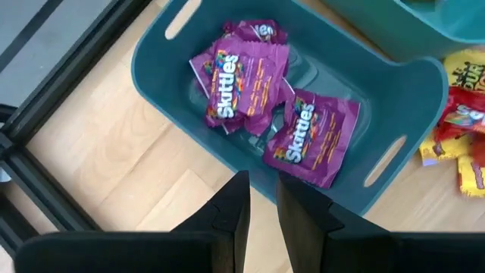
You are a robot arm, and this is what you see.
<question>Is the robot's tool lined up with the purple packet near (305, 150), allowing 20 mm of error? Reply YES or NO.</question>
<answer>NO</answer>
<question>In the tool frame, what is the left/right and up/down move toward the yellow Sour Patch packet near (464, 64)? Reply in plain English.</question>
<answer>The in-plane displacement from the gripper axis to the yellow Sour Patch packet near (464, 64) amounts to 189 mm right and 44 mm up.</answer>
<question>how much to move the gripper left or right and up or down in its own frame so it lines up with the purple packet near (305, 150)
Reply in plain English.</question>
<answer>The alignment correction needed for the purple packet near (305, 150) in the gripper frame is 45 mm right and 31 mm down.</answer>
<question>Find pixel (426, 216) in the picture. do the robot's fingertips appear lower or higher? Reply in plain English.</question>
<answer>In the picture, the robot's fingertips appear higher than pixel (426, 216).</answer>
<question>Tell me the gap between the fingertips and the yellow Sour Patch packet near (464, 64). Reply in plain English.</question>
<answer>Measured from the fingertips, the yellow Sour Patch packet near (464, 64) is 237 mm away.</answer>
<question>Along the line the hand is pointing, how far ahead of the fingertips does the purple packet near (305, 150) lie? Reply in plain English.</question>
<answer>Ignoring sideways offset, the purple packet near (305, 150) is ahead of the fingertips along the tool axis by 111 mm.</answer>
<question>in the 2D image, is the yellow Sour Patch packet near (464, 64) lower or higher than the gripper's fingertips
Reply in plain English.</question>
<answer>In the 2D image, the yellow Sour Patch packet near (464, 64) appears higher than the gripper's fingertips.</answer>
